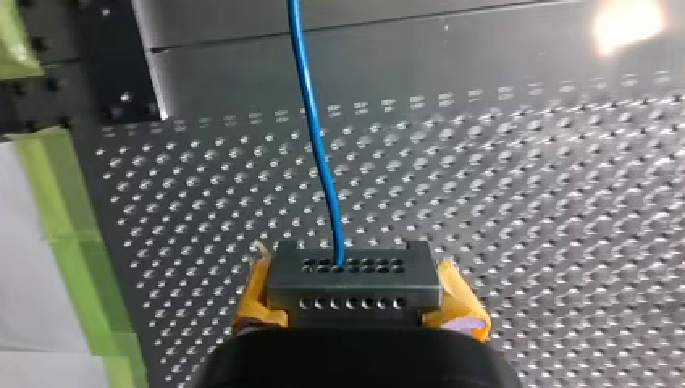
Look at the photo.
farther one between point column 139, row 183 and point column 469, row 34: point column 139, row 183
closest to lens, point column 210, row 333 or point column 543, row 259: point column 543, row 259
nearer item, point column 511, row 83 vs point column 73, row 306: point column 511, row 83
